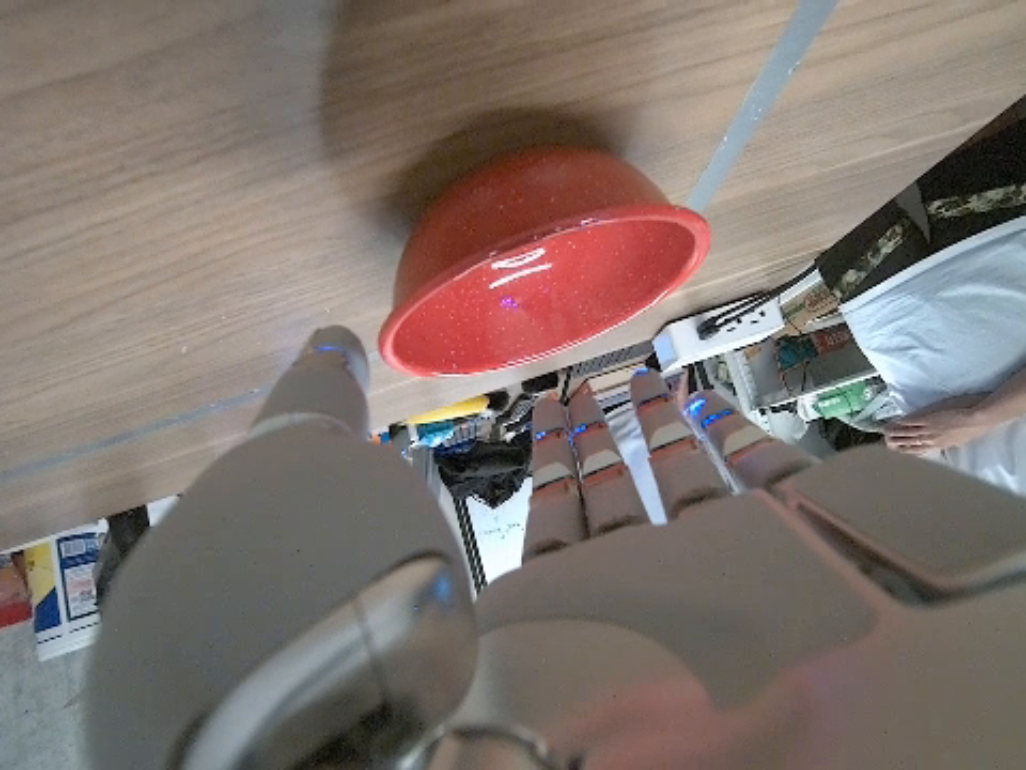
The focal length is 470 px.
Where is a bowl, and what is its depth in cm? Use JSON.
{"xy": [543, 262], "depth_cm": 28.7}
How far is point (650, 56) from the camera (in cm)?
17.4
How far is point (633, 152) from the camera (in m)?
0.228
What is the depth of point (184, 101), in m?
0.136
